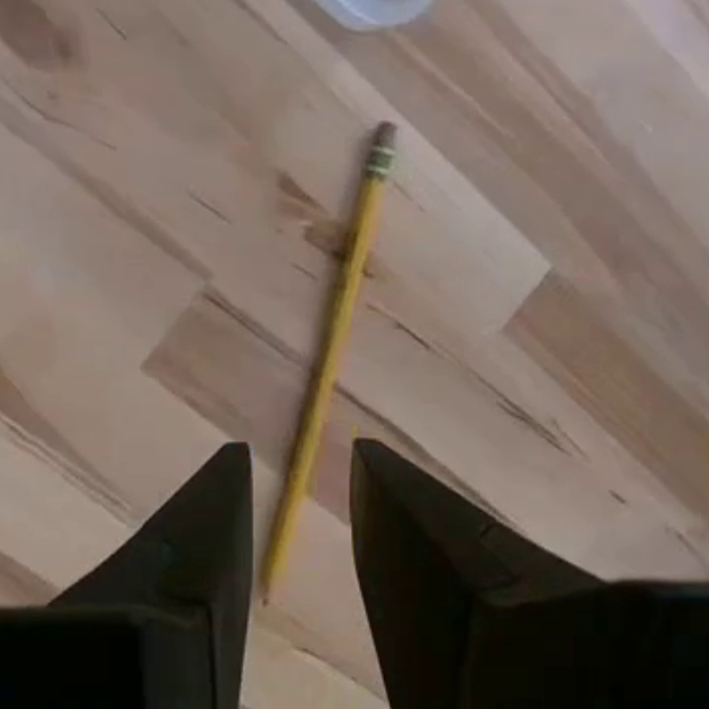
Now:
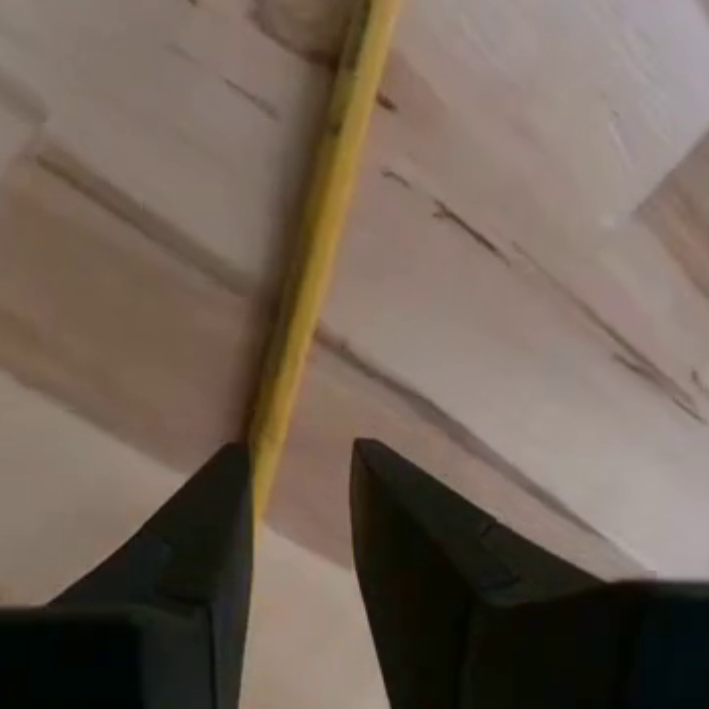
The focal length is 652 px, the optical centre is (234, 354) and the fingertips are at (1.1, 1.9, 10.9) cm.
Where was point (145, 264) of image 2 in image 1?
[253, 347]
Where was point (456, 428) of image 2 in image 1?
[417, 447]
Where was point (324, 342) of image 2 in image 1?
[340, 391]
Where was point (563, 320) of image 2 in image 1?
[470, 386]
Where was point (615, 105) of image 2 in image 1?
[481, 275]
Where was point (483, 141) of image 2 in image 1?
[416, 292]
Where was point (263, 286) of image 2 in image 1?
[309, 361]
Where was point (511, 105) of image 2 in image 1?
[428, 275]
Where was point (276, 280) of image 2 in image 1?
[316, 358]
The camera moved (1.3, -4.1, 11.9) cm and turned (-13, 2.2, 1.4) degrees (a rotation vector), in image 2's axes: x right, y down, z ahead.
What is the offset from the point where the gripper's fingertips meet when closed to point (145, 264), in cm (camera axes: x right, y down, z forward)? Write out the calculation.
Match in image 1: (253, 347)
Lens distortion: small
With the camera's turn undone = (253, 347) rotated by (13, -2.2, -1.4) degrees = (226, 196)
Parallax in x = 226 − 145 = 81 px
Pixels from centre = 226 − 234 = -8 px
Depth = (focal length × move right − pixels from centre × move ahead) / parallax = (652 × 1.3 − (-8) × 11.9) / 81 = (847.6 − (-95.2)) / 81 = 942.8 / 81 = 11.6 cm
Right of the camera = (x − centre x) × depth / focal length = (145 − 234) × 11.6 / 652 = -1.6 cm
Down from the camera = (y − centre y) × depth / focal length = (264 − 354) × 11.6 / 652 = -1.6 cm
Offset = (right, down, depth) − fingertips = (-1.6, -1.6, 11.6) − (1.1, 1.9, 10.9) = (-2.7, -3.5, 0.7) cm
Between the fingers? no
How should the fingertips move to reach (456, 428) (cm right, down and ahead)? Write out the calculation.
Match in image 1: (417, 447)
Lens distortion: small
With the camera's turn undone = (417, 447) rotated by (13, -2.2, -1.4) degrees = (390, 294)
Parallax in y = 294 − 428 = -134 px
Pixels from centre = 294 − 354 = -60 px
Depth = (focal length × move down − pixels from centre × move ahead) / parallax = (652 × (-4.1) − (-60) × 11.9) / (-134) = (-2673.2 − (-714)) / (-134) = -1959.2 / (-134) = 14.6 cm
Right of the camera = (x − centre x) × depth / focal length = (456 − 234) × 14.6 / 652 = 5.0 cm
Down from the camera = (y − centre y) × depth / focal length = (428 − 354) × 14.6 / 652 = 1.7 cm
Offset = (right, down, depth) − fingertips = (5.0, 1.7, 14.6) − (1.1, 1.9, 10.9) = (3.9, -0.2, 3.7) cm
Between the fingers? no
